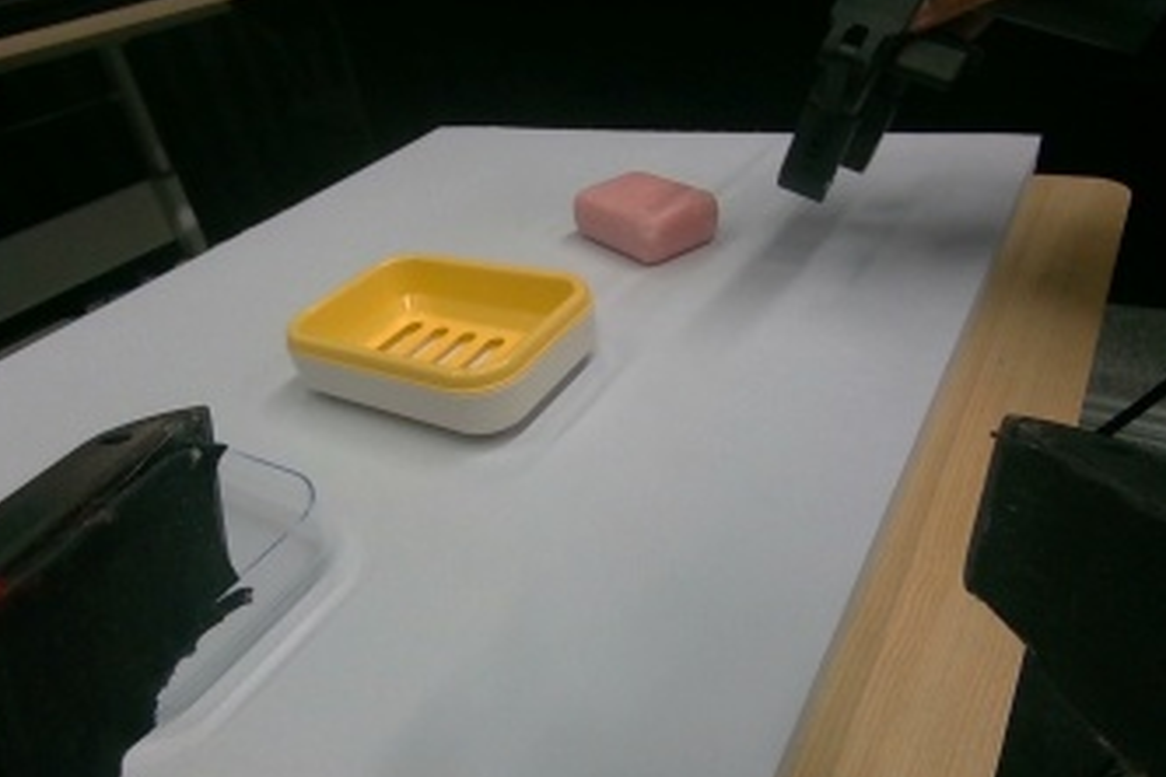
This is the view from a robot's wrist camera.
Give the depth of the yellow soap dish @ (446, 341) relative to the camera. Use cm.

~37.6 cm

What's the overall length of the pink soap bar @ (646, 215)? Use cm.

~8.1 cm

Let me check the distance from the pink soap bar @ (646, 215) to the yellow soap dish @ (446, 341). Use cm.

~13.3 cm

